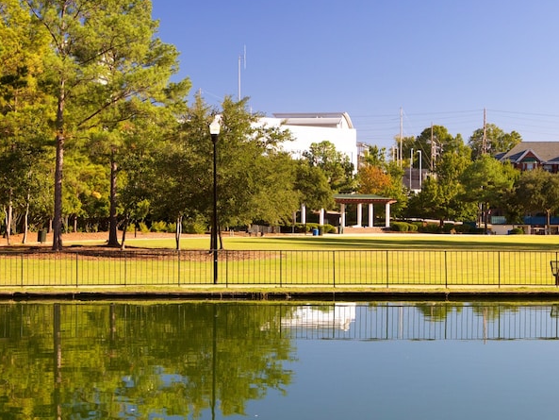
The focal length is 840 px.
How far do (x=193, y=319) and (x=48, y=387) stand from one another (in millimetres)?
8057

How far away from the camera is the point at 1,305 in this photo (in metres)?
24.1

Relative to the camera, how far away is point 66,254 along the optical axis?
40.4m

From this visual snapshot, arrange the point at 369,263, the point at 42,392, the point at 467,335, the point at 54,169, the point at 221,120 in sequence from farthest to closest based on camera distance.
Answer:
the point at 54,169 → the point at 221,120 → the point at 369,263 → the point at 467,335 → the point at 42,392

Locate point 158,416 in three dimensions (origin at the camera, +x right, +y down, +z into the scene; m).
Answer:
(-1.64, 2.82, 11.66)

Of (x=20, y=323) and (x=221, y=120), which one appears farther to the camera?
(x=221, y=120)

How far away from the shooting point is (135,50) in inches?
1685

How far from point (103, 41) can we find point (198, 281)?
58.6ft

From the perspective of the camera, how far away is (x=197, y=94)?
52.6 metres

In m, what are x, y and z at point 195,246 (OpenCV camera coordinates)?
(-5.72, 2.52, 58.23)

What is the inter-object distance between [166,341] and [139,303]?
7.10 m

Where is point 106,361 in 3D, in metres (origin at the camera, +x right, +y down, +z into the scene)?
(-3.11, 2.72, 15.46)

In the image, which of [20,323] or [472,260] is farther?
[472,260]

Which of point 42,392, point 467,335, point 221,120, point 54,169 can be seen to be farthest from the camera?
point 54,169

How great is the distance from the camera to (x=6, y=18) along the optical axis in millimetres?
56396

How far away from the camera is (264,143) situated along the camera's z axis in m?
52.2

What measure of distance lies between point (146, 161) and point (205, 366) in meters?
36.8

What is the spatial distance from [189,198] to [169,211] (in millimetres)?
1518

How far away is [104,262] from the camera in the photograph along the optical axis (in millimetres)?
37687

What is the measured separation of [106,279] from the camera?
30.4 metres

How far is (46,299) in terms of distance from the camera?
25.3 metres

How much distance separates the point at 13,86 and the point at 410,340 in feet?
124

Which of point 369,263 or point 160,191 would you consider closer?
point 369,263
